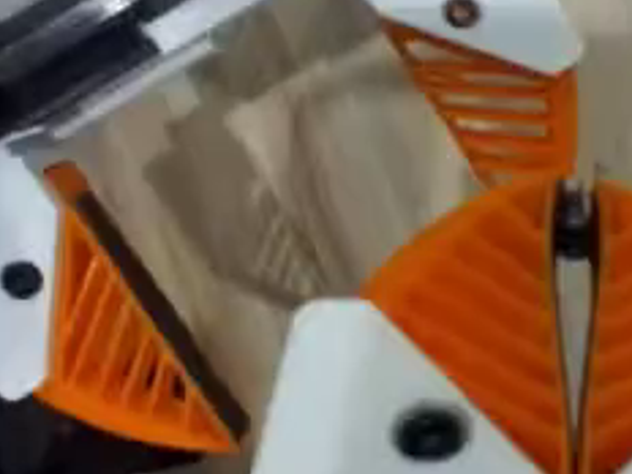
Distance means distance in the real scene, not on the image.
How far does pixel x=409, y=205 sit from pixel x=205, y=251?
91mm
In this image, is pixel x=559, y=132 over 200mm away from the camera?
Yes
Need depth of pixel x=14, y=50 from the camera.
247mm
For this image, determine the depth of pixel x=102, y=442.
424mm
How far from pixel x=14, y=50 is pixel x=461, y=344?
138mm
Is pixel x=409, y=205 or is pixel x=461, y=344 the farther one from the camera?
Pixel x=409, y=205
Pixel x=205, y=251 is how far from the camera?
456mm
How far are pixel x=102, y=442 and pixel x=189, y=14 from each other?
233mm
